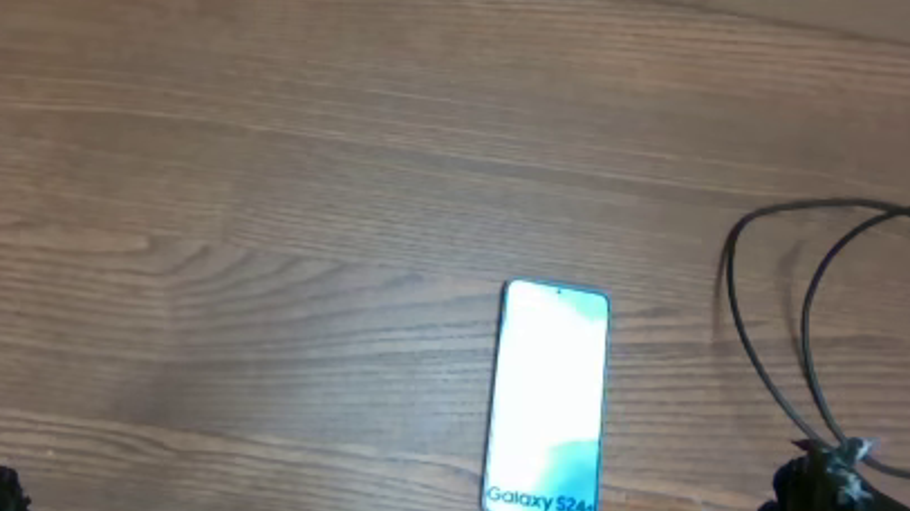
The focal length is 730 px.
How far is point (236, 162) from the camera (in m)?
0.514
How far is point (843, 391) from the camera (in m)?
0.520
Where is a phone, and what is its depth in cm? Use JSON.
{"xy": [550, 370], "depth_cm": 49.2}
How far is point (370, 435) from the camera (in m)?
0.474
